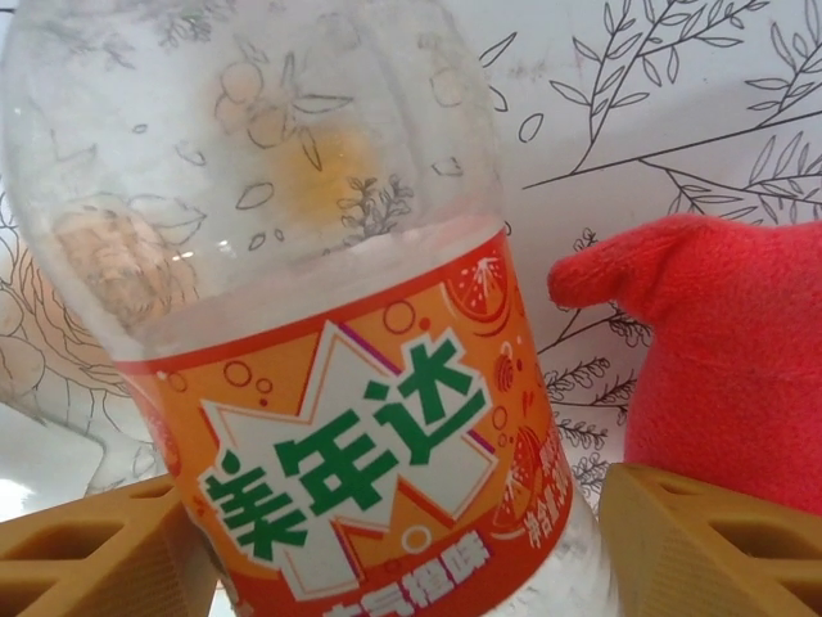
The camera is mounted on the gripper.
[INFO] fingertip distance (the orange-label bottle at (334,321)): 4.7 cm.
